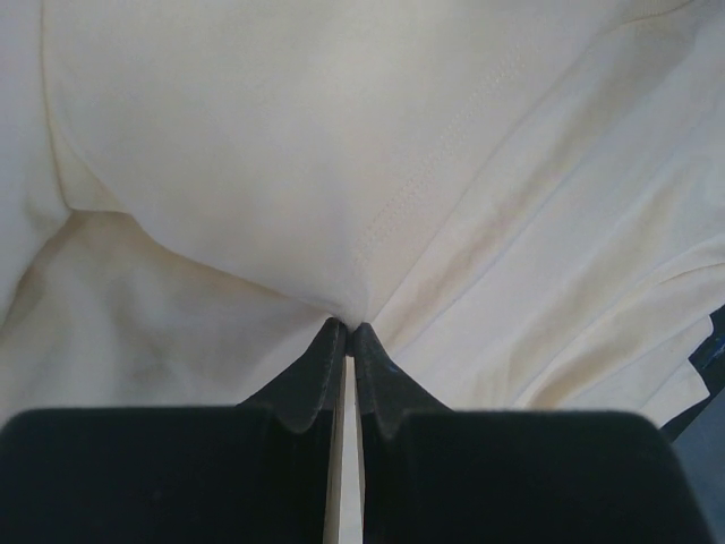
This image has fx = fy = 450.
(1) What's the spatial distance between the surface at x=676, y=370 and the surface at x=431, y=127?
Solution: Around 24.8 centimetres, point to point.
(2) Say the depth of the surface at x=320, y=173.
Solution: Maybe 15.0 centimetres.
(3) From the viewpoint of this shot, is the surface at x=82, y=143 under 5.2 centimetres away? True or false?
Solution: False.
